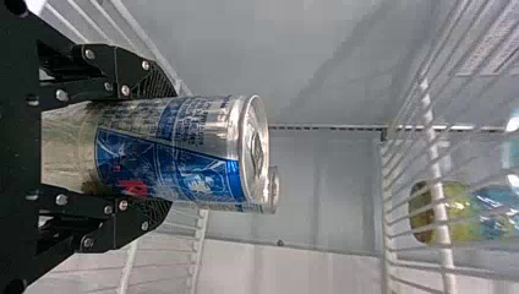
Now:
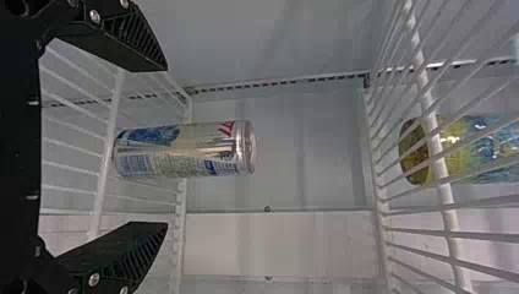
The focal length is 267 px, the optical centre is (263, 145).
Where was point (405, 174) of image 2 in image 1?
[413, 231]
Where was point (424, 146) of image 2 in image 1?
[430, 211]
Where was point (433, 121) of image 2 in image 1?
[440, 192]
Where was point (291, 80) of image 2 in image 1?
[314, 126]
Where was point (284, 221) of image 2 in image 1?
[295, 257]
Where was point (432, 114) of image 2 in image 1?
[439, 185]
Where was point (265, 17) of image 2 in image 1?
[298, 77]
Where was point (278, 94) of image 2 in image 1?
[301, 137]
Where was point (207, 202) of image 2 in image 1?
[225, 230]
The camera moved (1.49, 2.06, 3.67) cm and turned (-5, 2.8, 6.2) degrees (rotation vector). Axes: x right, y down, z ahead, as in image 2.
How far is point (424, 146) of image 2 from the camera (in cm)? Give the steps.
Match in image 1: (430, 211)
Lens distortion: small
Corrected for the turn = (430, 211) rotated by (5, -2.8, -6.2) degrees = (415, 168)
Parallax in y = 168 − 146 = 22 px
Pixels from centre = 168 − 145 = 23 px
Depth = (focal length × move down − pixels from centre × move ahead) ÷ parallax = (267 × 2.06 − 23 × 3.67) ÷ 22 = (550.02 − 84.41) ÷ 22 = 465.61 ÷ 22 = 21.2 cm
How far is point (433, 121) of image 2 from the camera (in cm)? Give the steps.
Match in image 1: (440, 192)
Lens distortion: small
Corrected for the turn = (440, 192) rotated by (5, -2.8, -6.2) degrees = (423, 149)
Parallax in y = 149 − 121 = 28 px
Pixels from centre = 149 − 145 = 4 px
Depth = (focal length × move down − pixels from centre × move ahead) ÷ parallax = (267 × 2.06 − 4 × 3.67) ÷ 28 = (550.02 − 14.68) ÷ 28 = 535.34 ÷ 28 = 19.1 cm
